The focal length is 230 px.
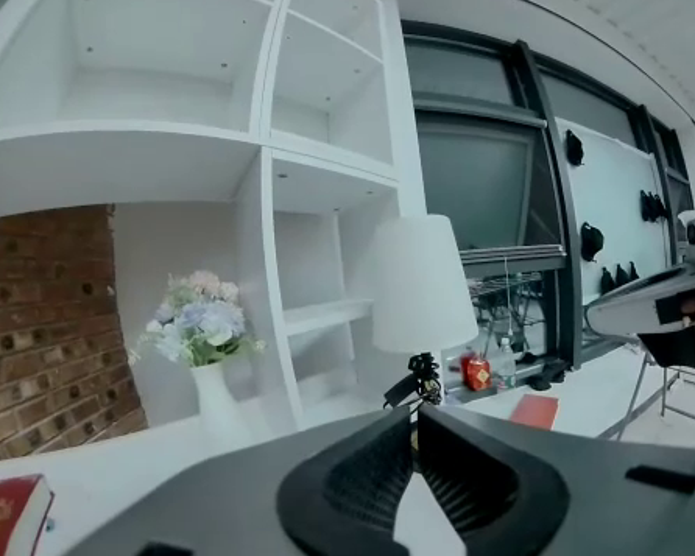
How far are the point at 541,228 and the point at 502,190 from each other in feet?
1.103

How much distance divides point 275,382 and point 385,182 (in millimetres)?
391

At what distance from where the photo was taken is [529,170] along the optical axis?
105.6cm

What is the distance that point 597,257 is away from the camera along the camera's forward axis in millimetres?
964

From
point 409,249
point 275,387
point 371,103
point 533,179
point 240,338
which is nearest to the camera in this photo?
point 409,249

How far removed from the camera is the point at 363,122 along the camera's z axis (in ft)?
1.704

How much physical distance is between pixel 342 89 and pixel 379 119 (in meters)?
0.180

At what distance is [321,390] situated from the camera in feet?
1.861

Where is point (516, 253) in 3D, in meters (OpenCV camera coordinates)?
(0.799, -0.128, 0.931)

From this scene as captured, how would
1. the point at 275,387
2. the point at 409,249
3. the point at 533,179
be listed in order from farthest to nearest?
the point at 533,179, the point at 275,387, the point at 409,249

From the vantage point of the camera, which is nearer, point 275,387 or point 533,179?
point 275,387

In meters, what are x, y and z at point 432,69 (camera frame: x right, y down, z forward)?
(0.397, -1.176, 1.002)

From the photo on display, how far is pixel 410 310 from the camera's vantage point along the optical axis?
0.271 metres

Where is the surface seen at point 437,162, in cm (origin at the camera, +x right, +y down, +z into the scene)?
(42.1, -58.4, 104.3)

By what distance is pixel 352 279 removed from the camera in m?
0.607

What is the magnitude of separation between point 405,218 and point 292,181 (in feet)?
0.693

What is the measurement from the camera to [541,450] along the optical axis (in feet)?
0.152

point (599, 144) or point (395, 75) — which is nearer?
point (395, 75)

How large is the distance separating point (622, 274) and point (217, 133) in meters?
2.095

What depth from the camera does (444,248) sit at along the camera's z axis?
275 millimetres

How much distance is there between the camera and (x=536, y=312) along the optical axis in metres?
1.108

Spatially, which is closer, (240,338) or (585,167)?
(240,338)

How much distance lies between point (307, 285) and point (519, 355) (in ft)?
4.262
